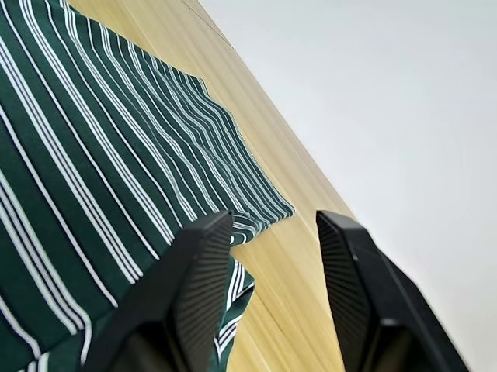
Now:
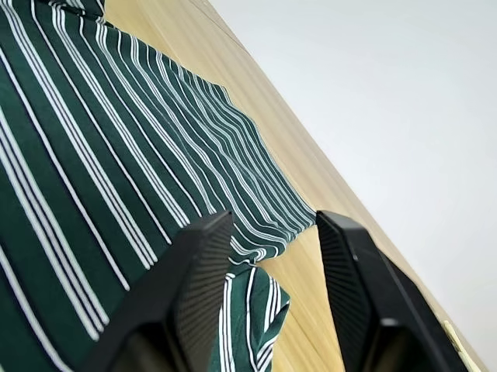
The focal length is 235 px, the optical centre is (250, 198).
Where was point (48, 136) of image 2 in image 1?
[12, 122]
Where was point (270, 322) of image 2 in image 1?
[232, 300]
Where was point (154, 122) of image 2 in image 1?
[124, 111]
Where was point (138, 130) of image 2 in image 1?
[106, 118]
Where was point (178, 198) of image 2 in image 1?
[146, 186]
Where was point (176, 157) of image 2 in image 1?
[145, 146]
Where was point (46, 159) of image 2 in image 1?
[9, 144]
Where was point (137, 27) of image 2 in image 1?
[110, 14]
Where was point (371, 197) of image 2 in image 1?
[346, 190]
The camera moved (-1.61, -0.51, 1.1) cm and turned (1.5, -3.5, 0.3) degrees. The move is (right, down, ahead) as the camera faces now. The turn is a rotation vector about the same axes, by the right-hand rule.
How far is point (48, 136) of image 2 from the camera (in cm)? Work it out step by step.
Same point in image 1: (12, 122)
Lens distortion: small
Corrected for the turn = (12, 122) rotated by (-1.5, 3.5, -0.3) degrees = (41, 134)
Shift in x = 41 − 48 = -7 px, too small to triangulate
Depth by eye ≈ 14.0 cm
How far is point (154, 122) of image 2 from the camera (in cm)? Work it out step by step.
Same point in image 1: (124, 111)
Lens distortion: small
Corrected for the turn = (124, 111) rotated by (-1.5, 3.5, -0.3) degrees = (143, 121)
Shift in x = 143 − 154 = -11 px
Pixels from centre = 143 − 250 = -107 px
Depth = (focal length × move right − pixels from centre × move ahead) ÷ shift = (235 × (-1.61) − (-107) × 1.1) ÷ (-11) = (-378.35 − (-117.7)) ÷ (-11) = -260.65 ÷ (-11) = 23.7 cm
